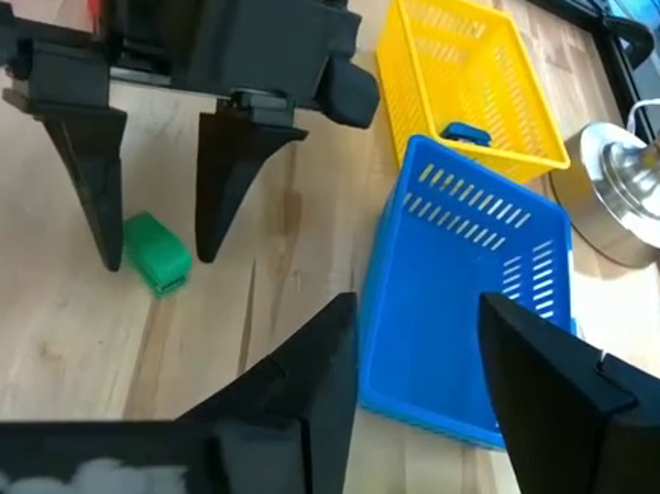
* **proximity winner the spot at (383, 284) vs the spot at (132, 114):** The spot at (383, 284).
* **range to the spot at (254, 215):** 28.0 centimeters.
* **dist the spot at (132, 114) to the spot at (592, 196):** 32.3 centimeters.
* **closest between the spot at (290, 196) and the spot at (592, 196):** The spot at (290, 196).
* **camera depth of the spot at (536, 2):** 54.0 centimeters.
* **dist the spot at (56, 253) to the spot at (290, 196):** 12.0 centimeters.
